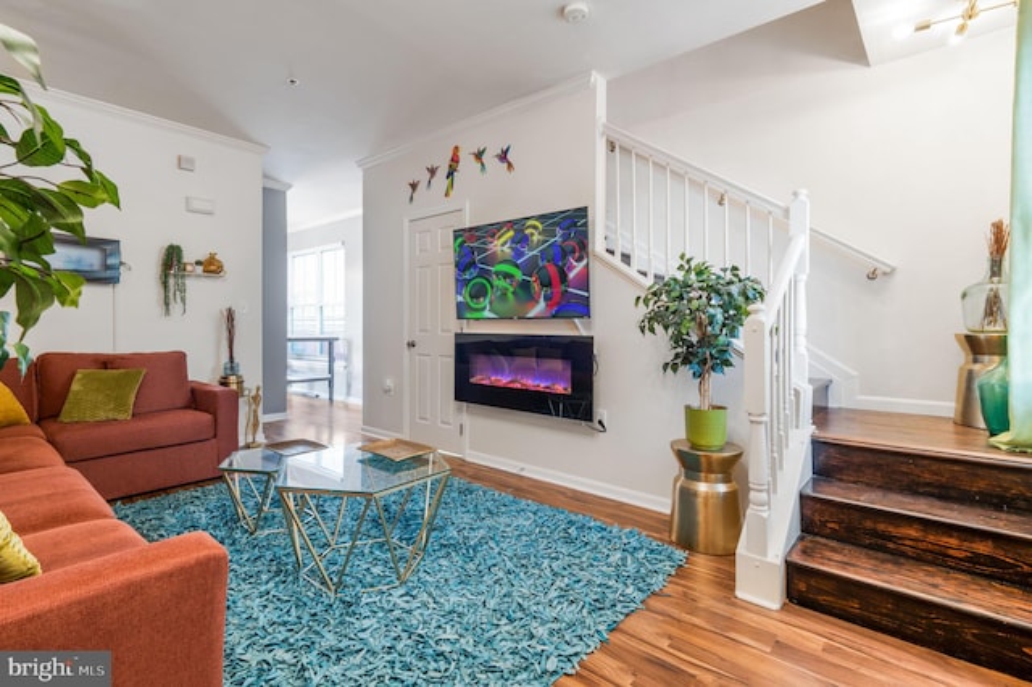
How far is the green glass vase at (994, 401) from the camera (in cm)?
228.7
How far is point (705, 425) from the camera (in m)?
2.477
